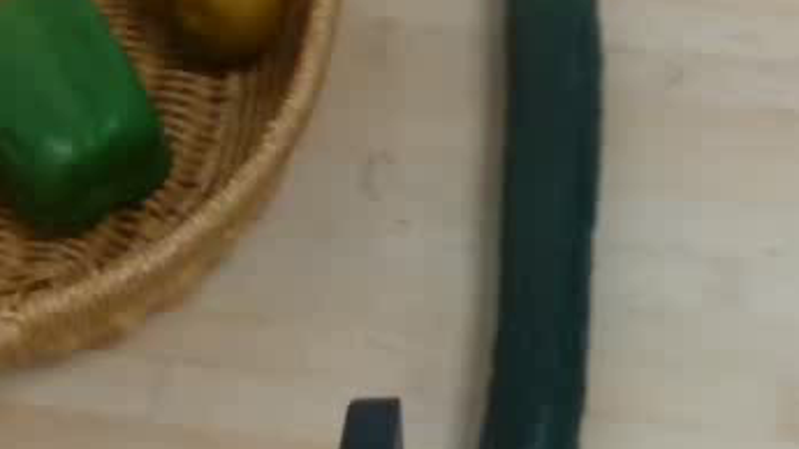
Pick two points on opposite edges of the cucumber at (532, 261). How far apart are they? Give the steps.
Real size ≈ 3.2 cm
Endpoints: (501, 260), (588, 265)
Size in the image = √((588 − 501)² + (265 − 260)²) = 87 px
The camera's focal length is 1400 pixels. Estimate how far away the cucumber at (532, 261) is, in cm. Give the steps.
Distance from the camera = focal length × real size / size in the image = 1400 × 3.2 / 87 = 51.5 cm
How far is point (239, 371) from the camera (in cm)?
51.5
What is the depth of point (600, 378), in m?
0.516
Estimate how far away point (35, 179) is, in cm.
49.4
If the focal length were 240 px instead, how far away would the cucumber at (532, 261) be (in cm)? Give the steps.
Distance from the camera = focal length × real size / size in the image = 240 × 3.2 / 87 = 8.8 cm
